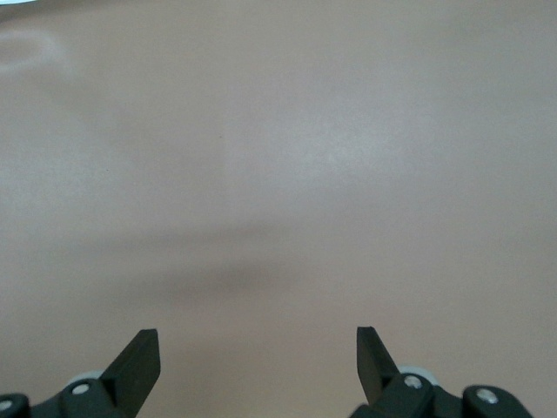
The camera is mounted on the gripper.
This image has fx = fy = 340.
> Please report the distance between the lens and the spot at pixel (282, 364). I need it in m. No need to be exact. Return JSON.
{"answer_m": 0.68}
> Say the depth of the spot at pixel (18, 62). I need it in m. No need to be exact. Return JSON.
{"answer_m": 0.62}
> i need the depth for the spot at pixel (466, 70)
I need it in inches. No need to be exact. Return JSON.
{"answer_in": 24}
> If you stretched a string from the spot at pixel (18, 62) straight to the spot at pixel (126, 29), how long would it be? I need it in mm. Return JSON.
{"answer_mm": 212}
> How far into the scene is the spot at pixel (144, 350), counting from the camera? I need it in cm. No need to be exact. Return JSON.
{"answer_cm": 13}
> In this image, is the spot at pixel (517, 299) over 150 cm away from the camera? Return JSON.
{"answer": false}
